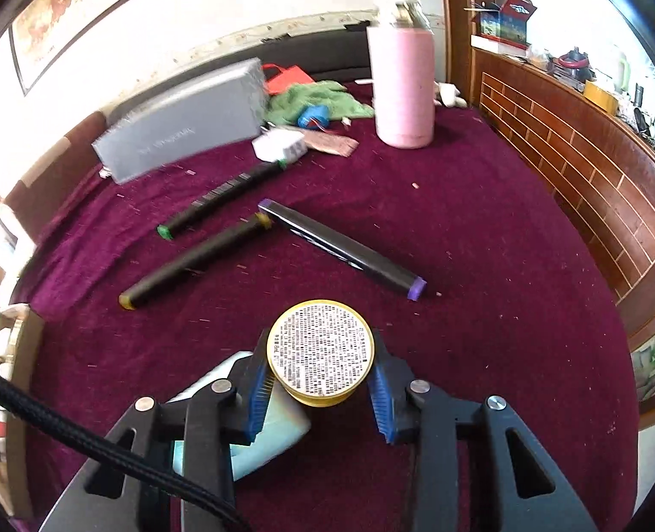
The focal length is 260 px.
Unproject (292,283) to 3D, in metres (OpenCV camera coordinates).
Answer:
(-0.023, 0.012, 0.178)

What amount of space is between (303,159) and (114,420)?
30.7cm

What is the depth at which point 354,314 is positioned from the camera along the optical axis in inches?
4.11

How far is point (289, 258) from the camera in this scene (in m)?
0.192

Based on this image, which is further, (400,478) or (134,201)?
(134,201)

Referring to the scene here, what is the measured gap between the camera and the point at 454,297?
0.155 m

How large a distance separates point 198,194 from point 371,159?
195mm

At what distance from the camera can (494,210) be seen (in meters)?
0.197

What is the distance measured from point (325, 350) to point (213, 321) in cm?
10.5

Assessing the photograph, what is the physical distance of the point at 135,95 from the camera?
99.2cm

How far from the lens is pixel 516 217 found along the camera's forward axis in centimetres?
18.8

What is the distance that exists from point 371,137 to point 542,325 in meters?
0.267

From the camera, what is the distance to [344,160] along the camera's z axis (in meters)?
0.266

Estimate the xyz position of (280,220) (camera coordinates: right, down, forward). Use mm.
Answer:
(-36, -36, 203)

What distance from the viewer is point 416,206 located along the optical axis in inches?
8.25

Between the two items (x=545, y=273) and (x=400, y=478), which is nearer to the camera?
(x=400, y=478)

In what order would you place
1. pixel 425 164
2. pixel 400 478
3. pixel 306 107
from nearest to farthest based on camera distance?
pixel 400 478, pixel 425 164, pixel 306 107

